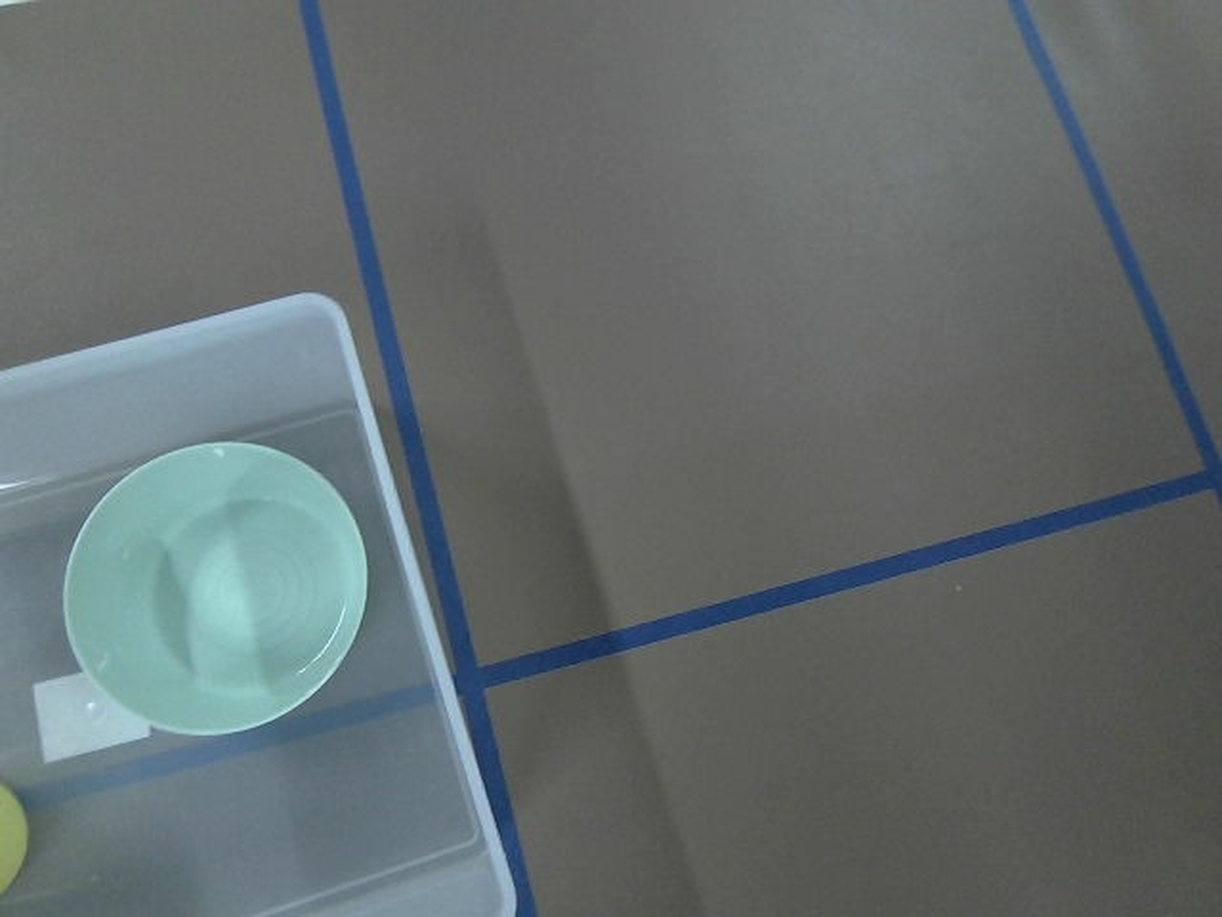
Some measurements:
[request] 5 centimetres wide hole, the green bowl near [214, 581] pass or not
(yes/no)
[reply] No
